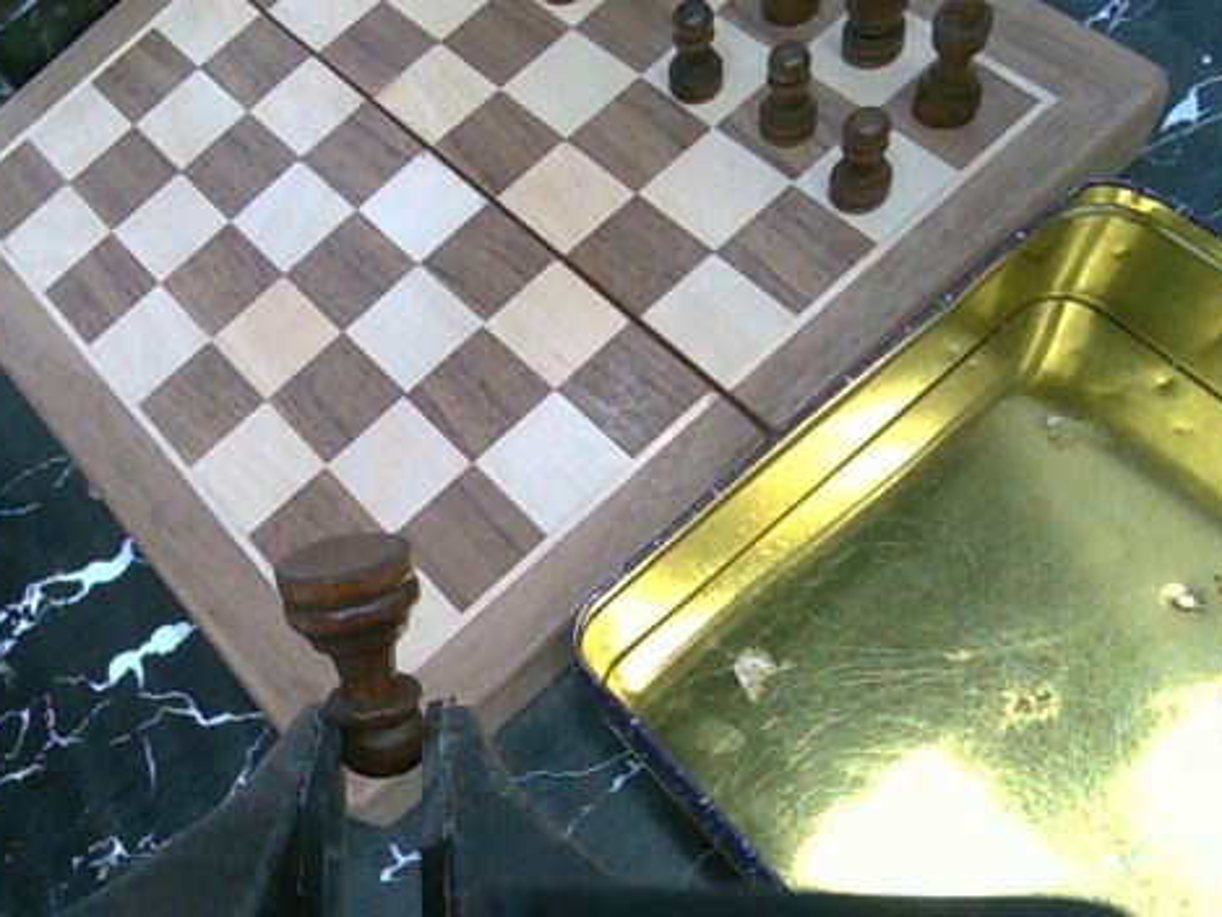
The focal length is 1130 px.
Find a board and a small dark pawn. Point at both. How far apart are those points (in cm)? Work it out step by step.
Board: at (340, 316), depth ~ 33.3 cm
Small dark pawn: at (861, 178), depth ~ 29.3 cm
Offset across the image ~ 14.2 cm
Depth offset = 33.3 - 29.3 = 4.0 cm
Total distance = sqrt(offset across the image**2 + depth offset**2) = sqrt(14.2**2 + 4.0**2) = 14.8 cm
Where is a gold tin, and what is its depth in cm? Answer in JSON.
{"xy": [1090, 636], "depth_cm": 27.0}
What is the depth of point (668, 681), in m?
0.29
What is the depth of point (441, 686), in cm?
28.8
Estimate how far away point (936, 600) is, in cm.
28.2
